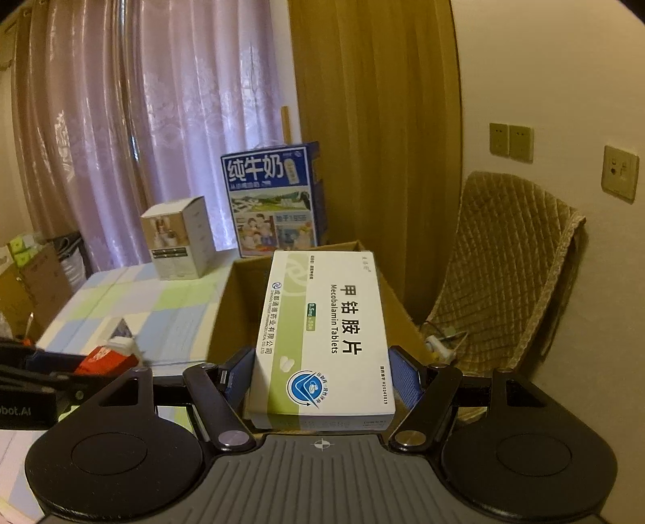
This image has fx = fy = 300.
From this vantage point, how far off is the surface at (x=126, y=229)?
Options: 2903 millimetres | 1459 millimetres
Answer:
1459 millimetres
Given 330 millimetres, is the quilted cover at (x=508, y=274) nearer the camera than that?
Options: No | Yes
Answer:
No
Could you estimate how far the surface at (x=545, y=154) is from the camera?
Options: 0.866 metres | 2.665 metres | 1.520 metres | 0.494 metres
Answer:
0.494 metres
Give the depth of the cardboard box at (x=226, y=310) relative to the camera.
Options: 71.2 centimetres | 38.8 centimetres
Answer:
38.8 centimetres
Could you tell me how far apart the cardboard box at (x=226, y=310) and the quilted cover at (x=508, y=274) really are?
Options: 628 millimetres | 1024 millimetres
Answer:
628 millimetres
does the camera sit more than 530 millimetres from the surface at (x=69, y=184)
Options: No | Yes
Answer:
Yes
